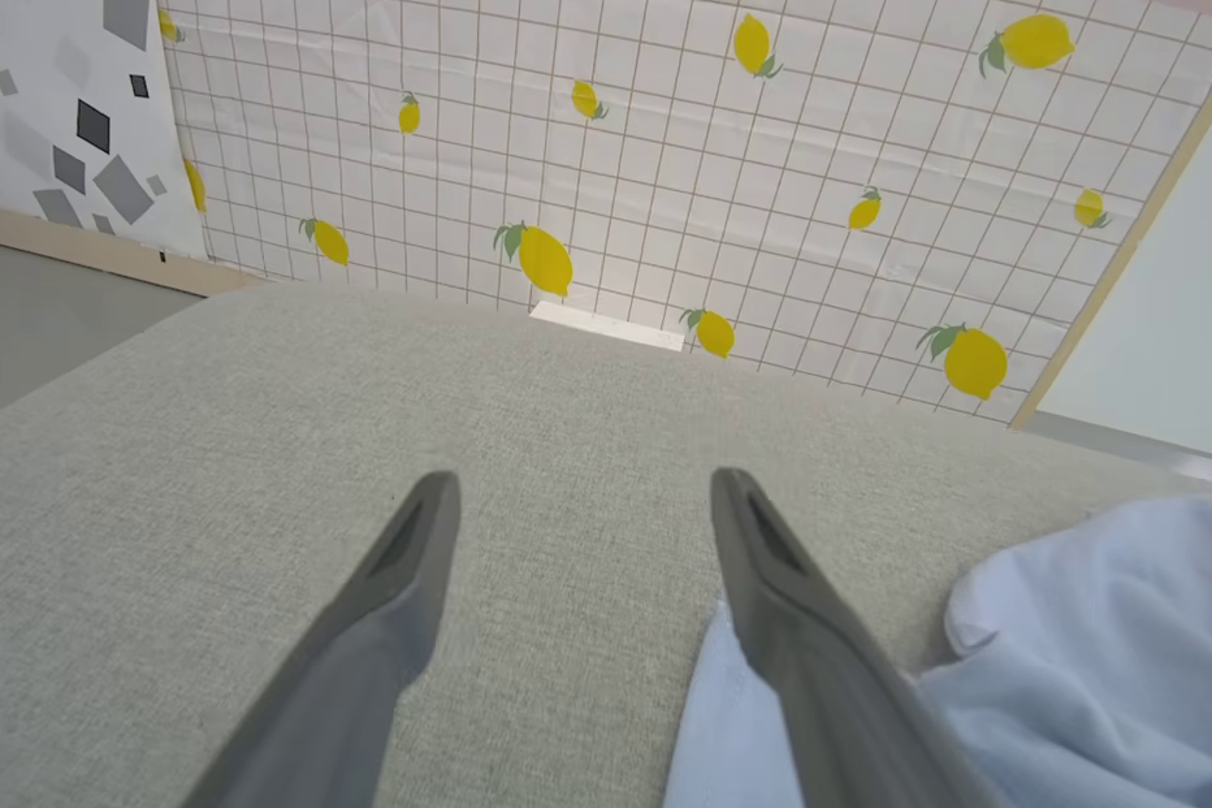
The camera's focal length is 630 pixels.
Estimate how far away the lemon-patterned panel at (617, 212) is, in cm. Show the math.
Actual size: about 124.7 cm
Edges: (207, 212), (1141, 212)
Size in pixels = 1141 - 207 = 934 px
Distance = focal length * actual size / size in pixels = 630 * 124.7 / 934 = 84.1 cm
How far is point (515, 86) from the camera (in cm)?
77.5
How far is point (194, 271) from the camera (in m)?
1.064
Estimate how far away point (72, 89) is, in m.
0.918
